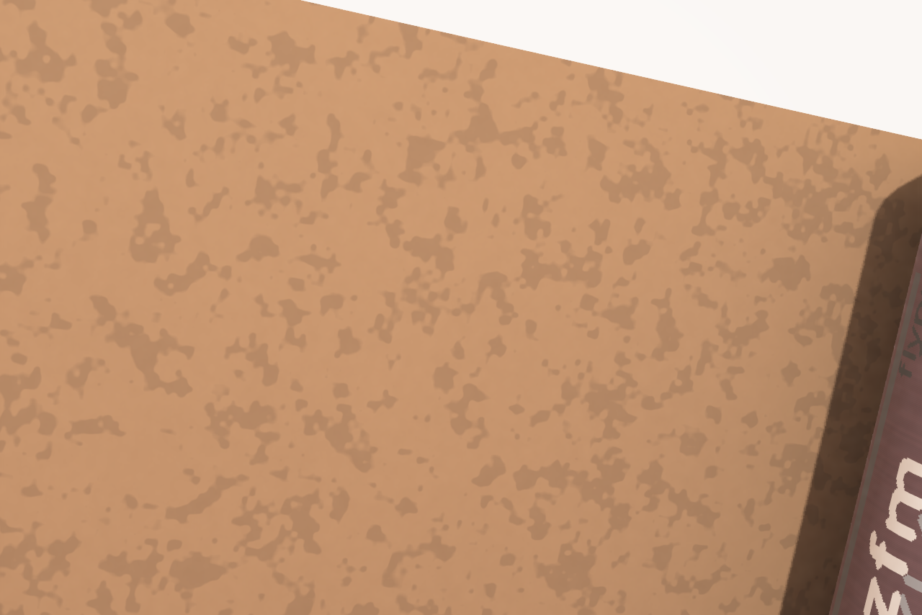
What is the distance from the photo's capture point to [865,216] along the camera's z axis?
0.236 metres

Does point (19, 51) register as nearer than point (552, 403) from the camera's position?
Yes

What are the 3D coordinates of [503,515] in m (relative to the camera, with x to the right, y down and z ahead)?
(0.007, 0.033, 0.226)

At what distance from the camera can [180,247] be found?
0.203m

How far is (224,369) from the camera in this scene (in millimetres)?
208

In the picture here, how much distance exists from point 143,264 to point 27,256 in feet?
0.052

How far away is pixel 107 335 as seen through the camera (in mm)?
202

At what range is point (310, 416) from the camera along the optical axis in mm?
213

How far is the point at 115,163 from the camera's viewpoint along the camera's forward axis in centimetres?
19.8

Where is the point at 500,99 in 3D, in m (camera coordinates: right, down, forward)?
(0.006, -0.031, 0.213)

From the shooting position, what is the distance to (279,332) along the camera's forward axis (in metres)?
0.209

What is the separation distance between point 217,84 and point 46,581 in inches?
2.97

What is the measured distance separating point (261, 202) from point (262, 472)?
0.132 feet

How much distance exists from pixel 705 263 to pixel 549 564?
0.055 meters

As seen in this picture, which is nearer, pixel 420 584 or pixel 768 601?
pixel 420 584

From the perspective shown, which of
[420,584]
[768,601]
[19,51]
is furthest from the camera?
[768,601]

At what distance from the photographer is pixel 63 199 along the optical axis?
0.197 metres

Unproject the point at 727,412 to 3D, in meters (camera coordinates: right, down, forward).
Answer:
(0.044, 0.017, 0.235)

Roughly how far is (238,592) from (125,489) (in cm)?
2.4

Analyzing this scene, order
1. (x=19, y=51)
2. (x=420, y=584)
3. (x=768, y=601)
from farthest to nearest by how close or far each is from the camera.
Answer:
1. (x=768, y=601)
2. (x=420, y=584)
3. (x=19, y=51)

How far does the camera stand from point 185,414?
0.207 m

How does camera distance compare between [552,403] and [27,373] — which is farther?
[552,403]

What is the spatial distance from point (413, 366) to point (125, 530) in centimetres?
4.9
